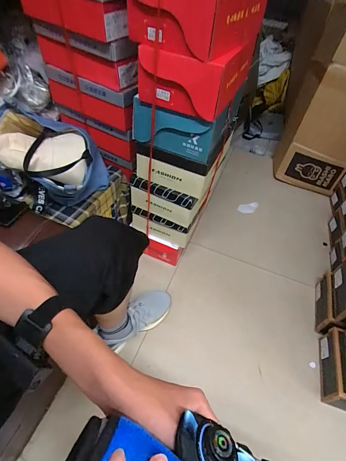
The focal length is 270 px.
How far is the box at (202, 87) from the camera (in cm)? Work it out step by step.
Endpoints: (137, 76), (247, 76)
True span ≈ 25.6 cm
Span in the image = 247 - 137 = 110 px
Distance from the camera = focal length * true span / span in the image = 270 * 25.6 / 110 = 62.8 cm
